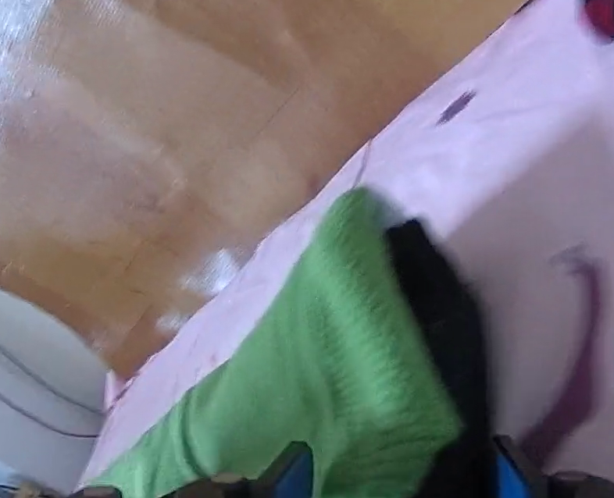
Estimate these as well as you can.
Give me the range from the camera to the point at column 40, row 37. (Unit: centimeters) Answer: 44.1 cm.
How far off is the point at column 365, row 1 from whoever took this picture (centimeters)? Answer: 36.8 cm.
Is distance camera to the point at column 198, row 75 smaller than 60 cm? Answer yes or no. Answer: Yes.
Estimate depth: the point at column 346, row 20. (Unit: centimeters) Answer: 38.2 cm.
